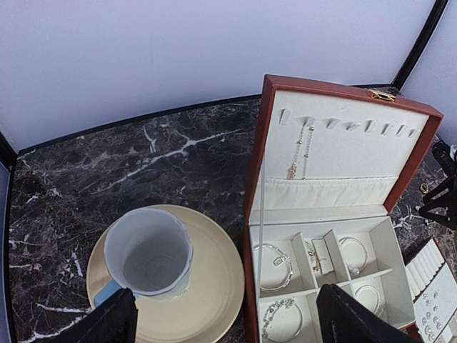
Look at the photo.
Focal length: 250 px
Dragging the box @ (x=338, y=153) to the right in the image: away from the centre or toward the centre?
away from the centre
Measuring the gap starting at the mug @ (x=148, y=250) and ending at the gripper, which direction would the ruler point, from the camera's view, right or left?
right
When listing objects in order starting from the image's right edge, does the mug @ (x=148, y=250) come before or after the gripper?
after
